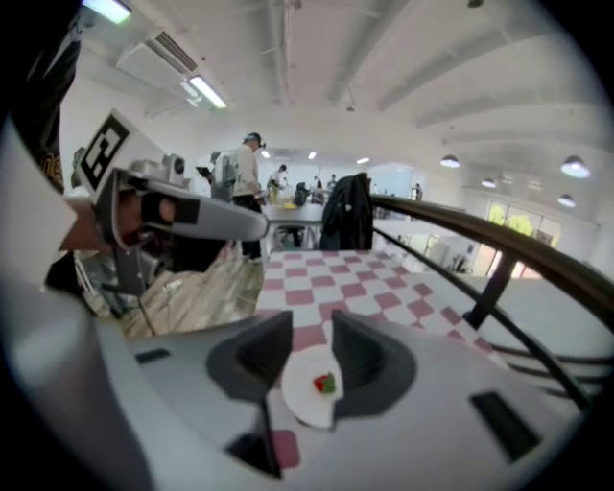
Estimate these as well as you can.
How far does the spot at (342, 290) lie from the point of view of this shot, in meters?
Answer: I'd estimate 0.440 meters.
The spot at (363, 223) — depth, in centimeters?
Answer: 75.0 centimeters, roughly.
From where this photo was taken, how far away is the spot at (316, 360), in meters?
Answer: 0.228 meters from the camera.
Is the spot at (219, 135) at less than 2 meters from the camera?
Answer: No
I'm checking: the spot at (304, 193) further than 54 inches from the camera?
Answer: Yes
